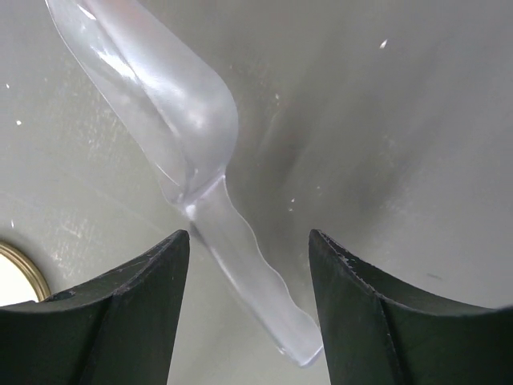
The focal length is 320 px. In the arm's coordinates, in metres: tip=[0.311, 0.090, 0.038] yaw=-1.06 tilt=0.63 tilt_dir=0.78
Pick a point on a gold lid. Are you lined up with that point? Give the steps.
Gold lid: at (13, 254)
Spot straight below the gripper: (257, 219)
Error right in the picture ≈ -0.171 m
Error up in the picture ≈ -0.039 m
Picture right, in the arm's axes = (cos(yaw), sin(yaw)) = (cos(-1.06), sin(-1.06)) = (0.489, -0.872)
Picture up, in the arm's axes = (-sin(yaw), cos(yaw)) = (0.872, 0.489)
Move = error right × picture right + error up × picture up = -0.171 × (0.489, -0.872) + (-0.039) × (0.872, 0.489) = (-0.118, 0.130) m
Target = tip + move = (0.311, 0.090) + (-0.118, 0.130) = (0.193, 0.220) m
Distance to move = √((-0.118)² + 0.130²) = 0.176 m
Lined up (within 0.02 m)? 0.176 ≥ 0.02, so no
